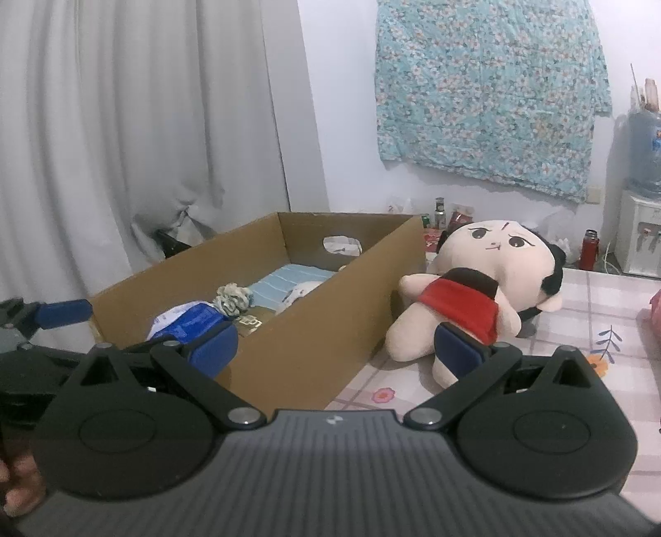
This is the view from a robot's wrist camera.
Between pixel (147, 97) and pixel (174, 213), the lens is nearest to pixel (147, 97).
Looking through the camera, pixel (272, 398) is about twenty centimetres away.
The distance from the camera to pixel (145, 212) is one hundred twenty-five centimetres.
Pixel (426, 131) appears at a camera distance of one hundred fifty-seven centimetres.
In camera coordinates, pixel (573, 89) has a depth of ninety-seven centimetres.
